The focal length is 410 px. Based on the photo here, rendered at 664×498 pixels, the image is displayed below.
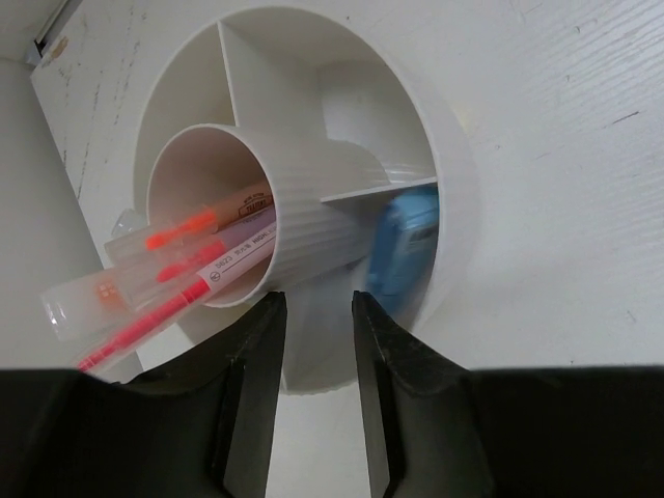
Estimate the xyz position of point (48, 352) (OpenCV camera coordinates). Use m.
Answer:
(-0.245, 0.083, 0.343)

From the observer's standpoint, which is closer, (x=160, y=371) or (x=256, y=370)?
(x=160, y=371)

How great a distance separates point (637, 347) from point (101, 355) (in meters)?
0.22

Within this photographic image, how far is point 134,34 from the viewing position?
0.31 m

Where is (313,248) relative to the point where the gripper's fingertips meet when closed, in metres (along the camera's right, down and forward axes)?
(-0.002, -0.018, -0.006)

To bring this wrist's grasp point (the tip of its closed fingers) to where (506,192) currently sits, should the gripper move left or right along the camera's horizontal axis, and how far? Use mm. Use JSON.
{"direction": "right", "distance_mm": 90}

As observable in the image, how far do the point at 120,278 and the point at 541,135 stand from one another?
0.616ft

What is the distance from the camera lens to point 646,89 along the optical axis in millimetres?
167

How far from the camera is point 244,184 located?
167 millimetres

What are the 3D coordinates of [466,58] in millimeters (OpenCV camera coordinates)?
(65, -96, 198)

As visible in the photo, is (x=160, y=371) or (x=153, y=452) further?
(x=160, y=371)

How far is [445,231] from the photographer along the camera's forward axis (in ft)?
0.40

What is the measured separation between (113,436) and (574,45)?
0.22 m

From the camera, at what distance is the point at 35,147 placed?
1.293 feet

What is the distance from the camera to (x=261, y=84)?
165mm

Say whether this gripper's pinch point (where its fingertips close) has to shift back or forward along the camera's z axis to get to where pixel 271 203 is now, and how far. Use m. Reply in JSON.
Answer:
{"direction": "forward", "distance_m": 0.022}

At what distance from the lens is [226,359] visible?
0.09 metres

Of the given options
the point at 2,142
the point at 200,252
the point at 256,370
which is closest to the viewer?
the point at 256,370

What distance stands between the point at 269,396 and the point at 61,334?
9.9 cm

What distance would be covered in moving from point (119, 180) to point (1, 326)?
150 mm

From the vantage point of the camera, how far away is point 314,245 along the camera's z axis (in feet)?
0.47

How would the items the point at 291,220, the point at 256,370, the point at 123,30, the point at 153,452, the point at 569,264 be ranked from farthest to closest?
the point at 123,30 > the point at 569,264 > the point at 291,220 > the point at 256,370 > the point at 153,452

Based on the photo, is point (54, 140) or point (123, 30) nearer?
point (123, 30)

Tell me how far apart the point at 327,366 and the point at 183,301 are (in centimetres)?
6.5

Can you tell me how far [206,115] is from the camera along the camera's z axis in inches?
7.31

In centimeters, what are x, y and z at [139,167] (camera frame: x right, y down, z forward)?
(-9.1, -4.0, 18.7)

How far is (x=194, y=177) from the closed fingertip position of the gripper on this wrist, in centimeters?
6.6
